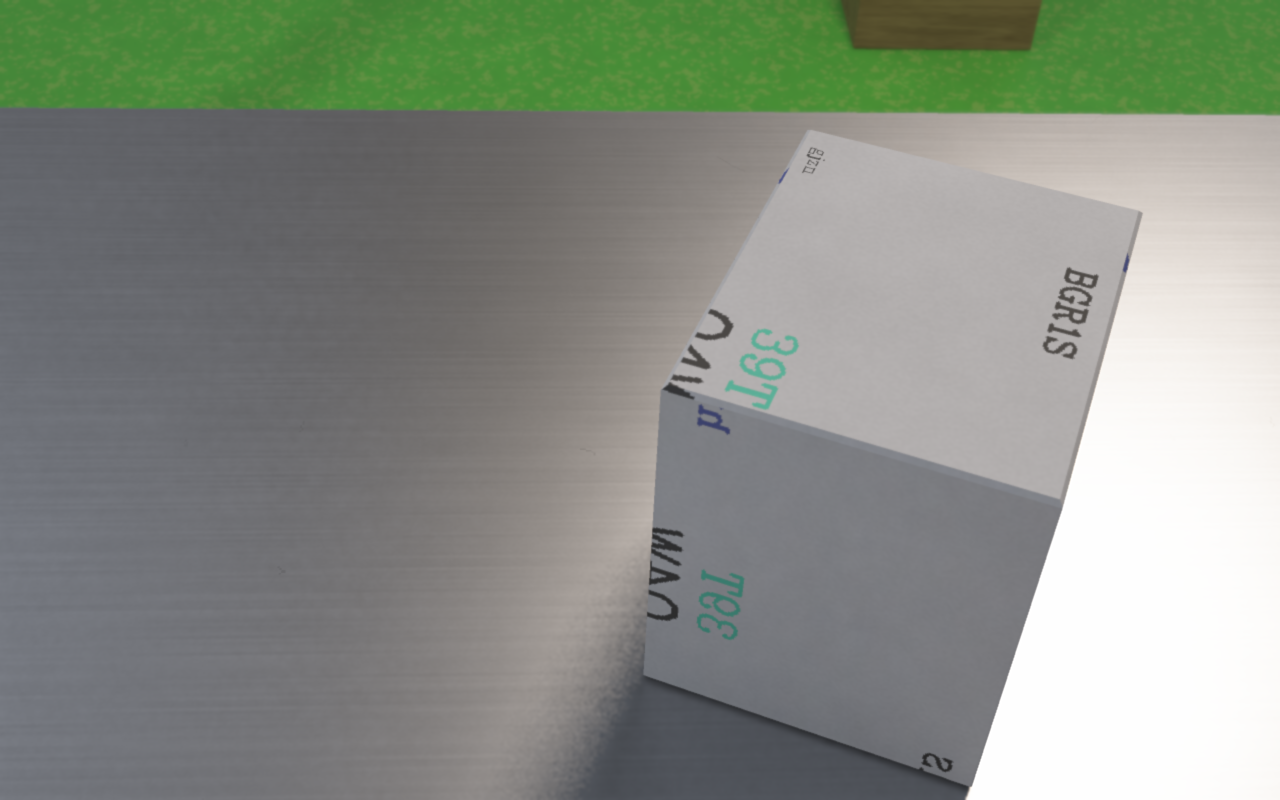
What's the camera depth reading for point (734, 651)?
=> roughly 0.265 m
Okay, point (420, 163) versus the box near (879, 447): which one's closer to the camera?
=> the box near (879, 447)
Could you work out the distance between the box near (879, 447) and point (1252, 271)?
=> roughly 0.186 m
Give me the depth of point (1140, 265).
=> roughly 0.370 m
